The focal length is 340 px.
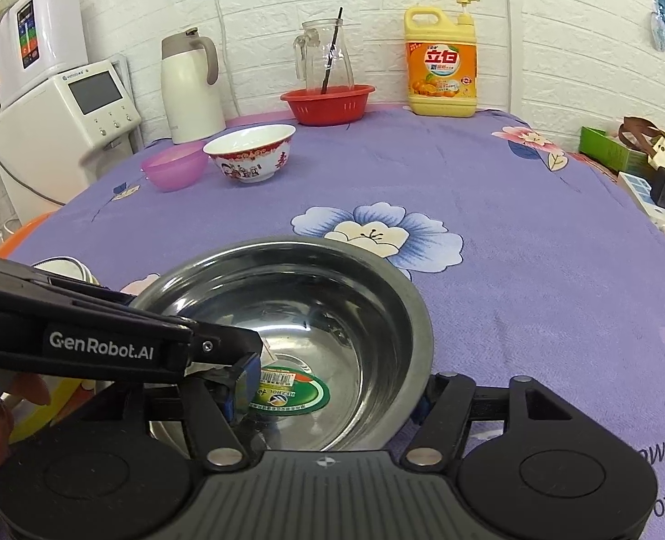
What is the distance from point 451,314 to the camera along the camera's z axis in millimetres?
191

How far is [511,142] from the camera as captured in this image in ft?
1.38

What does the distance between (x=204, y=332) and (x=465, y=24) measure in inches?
28.20

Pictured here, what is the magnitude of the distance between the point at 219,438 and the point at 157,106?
0.94 m

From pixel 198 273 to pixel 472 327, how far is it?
0.502 ft

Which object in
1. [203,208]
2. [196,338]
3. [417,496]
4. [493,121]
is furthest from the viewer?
[493,121]

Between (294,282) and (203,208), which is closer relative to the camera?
(294,282)

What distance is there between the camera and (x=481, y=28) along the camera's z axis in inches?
22.61

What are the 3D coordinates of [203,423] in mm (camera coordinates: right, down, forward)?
(-29, 34, 67)

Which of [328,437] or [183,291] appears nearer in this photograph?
[328,437]

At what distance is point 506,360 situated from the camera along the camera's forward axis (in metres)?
0.16

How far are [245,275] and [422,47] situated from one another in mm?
616

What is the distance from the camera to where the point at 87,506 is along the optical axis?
0.108 ft

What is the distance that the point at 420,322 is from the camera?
0.12 meters

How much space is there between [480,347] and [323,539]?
0.16m

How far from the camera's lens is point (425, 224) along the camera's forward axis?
0.902 feet

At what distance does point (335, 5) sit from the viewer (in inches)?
23.14

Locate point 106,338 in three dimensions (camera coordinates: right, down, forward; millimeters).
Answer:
(-61, 18, 76)

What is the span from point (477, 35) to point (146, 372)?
2.793ft

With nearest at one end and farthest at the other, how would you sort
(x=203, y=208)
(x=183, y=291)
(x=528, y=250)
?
(x=183, y=291) → (x=528, y=250) → (x=203, y=208)

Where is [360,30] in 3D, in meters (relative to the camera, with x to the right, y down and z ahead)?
(0.065, -0.536, 0.620)

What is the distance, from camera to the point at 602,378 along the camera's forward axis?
0.441ft

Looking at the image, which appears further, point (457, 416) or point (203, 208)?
point (203, 208)
